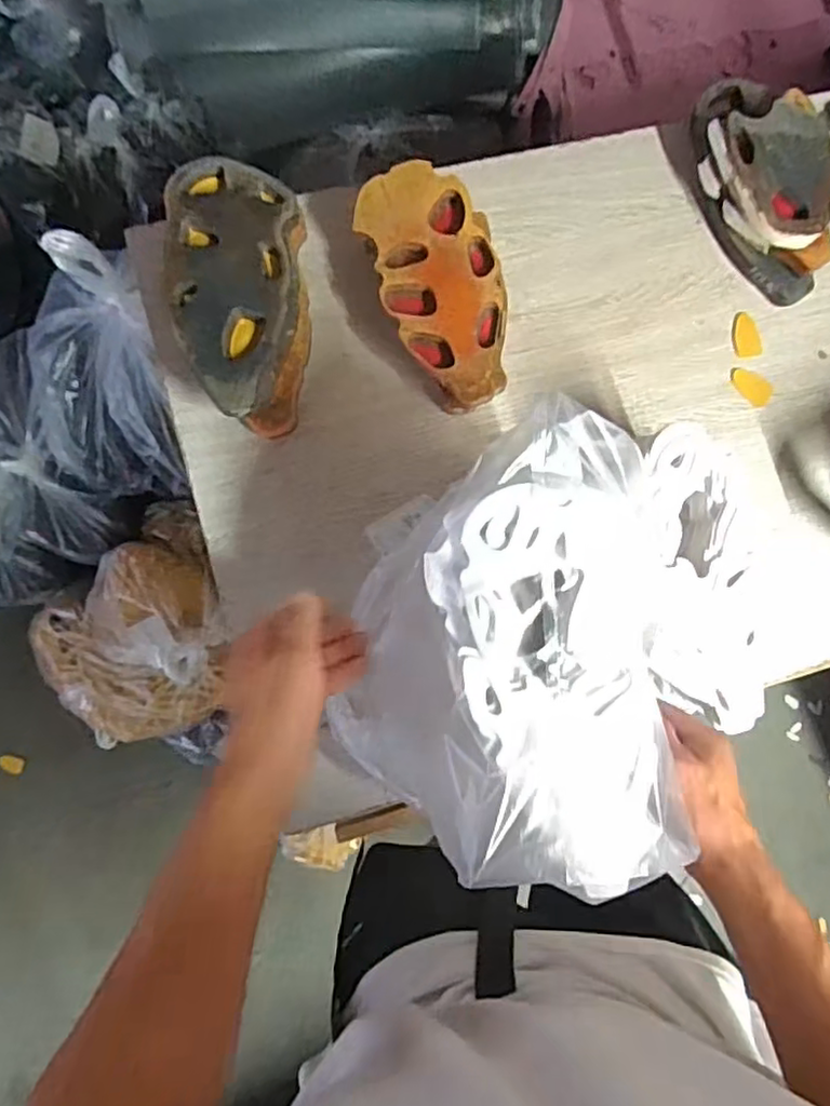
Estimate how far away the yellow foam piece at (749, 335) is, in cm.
71.3
